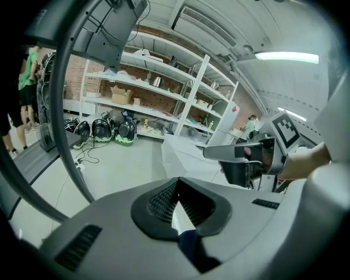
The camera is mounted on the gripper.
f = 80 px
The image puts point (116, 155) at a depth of one hundred one centimetres.
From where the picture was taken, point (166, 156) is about one hundred twenty centimetres away.
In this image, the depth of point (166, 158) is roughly one hundred eighteen centimetres.
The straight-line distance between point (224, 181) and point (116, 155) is one hundred eighty-six centimetres.
